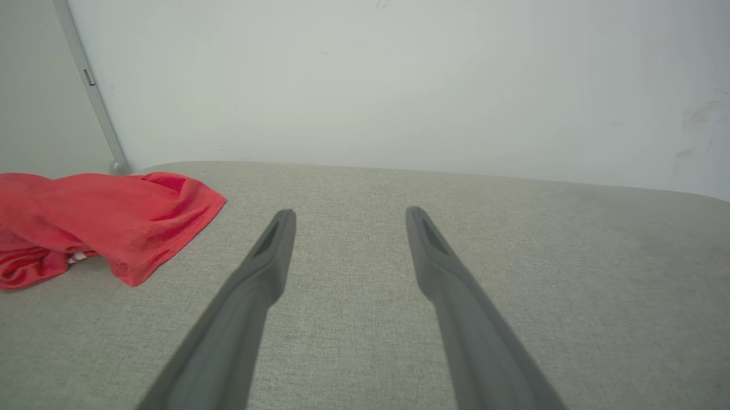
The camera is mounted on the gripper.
Who's closer to the camera, point x=86, y=291 or the grey vertical strip near x=94, y=97? -> point x=86, y=291
How far is point x=286, y=160 from where the picture was taken? Use meters. -> 0.71 m
So is point x=240, y=55 further from the camera than 1 m, would you say? -> no
